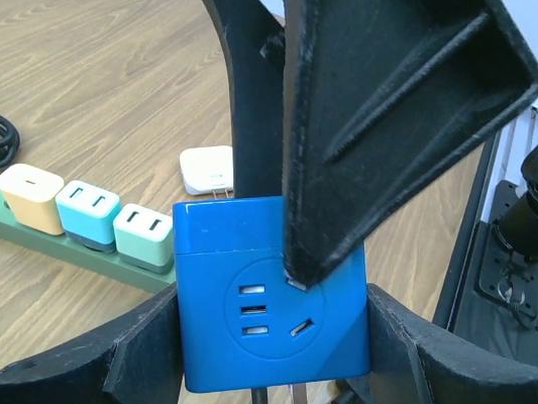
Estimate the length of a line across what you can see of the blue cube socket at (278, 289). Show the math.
Actual size ≈ 5.7 cm
Edges: (179, 299), (365, 282)
Size in pixels = √((365 - 179)² + (299 - 282)²) = 187 px
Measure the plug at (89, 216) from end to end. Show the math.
Actual size ≈ 4.0 cm
Edges: (56, 204), (112, 224)
Size in pixels = √((112 - 56)² + (224 - 204)²) = 59 px
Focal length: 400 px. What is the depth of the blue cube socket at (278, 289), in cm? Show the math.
Depth = focal length · actual size / size in pixels = 400 · 5.7 / 187 = 12.2 cm
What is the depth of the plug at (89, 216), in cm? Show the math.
Depth = focal length · actual size / size in pixels = 400 · 4.0 / 59 = 27.1 cm
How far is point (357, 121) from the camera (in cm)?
9.9
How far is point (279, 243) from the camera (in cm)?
11.9
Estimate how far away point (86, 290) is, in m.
0.330
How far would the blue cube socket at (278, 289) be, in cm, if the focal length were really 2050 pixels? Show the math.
Depth = focal length · actual size / size in pixels = 2050 · 5.7 / 187 = 62.5 cm
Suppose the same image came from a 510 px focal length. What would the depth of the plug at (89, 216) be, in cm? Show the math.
Depth = focal length · actual size / size in pixels = 510 · 4.0 / 59 = 34.6 cm
